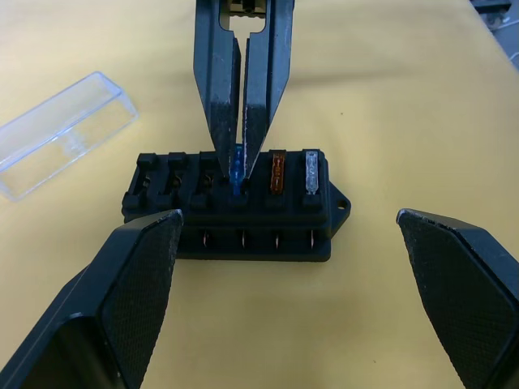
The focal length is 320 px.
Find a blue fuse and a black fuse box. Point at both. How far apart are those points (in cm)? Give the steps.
Blue fuse: at (237, 168), depth ≈ 13.0 cm
Black fuse box: at (249, 224), depth ≈ 13.2 cm
Gap across the image ≈ 2.4 cm
Depth gap = 13.2 - 13.0 = 0.2 cm
Straight-line distance = √(gap across the image² + depth gap²) = √(2.4² + 0.2²) = 2.4 cm
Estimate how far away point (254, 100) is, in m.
0.12
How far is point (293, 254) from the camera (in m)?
0.14
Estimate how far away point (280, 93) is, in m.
0.12
